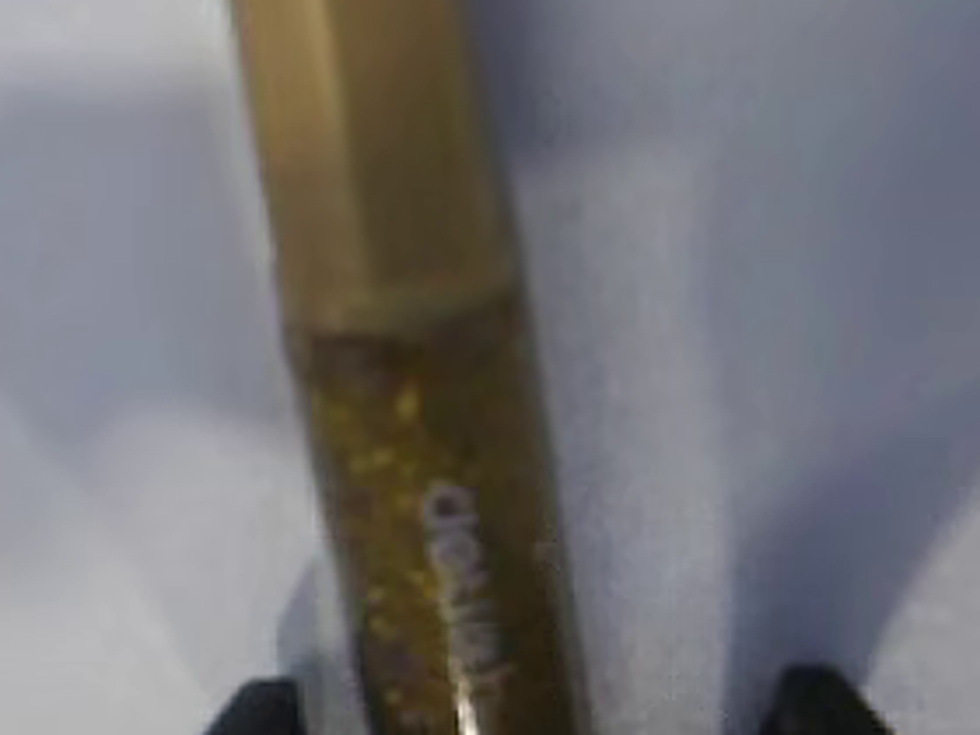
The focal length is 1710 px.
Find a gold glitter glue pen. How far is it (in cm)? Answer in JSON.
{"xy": [390, 229], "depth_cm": 9.4}
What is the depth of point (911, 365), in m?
0.105
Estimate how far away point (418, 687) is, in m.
0.105
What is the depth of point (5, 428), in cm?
11.6
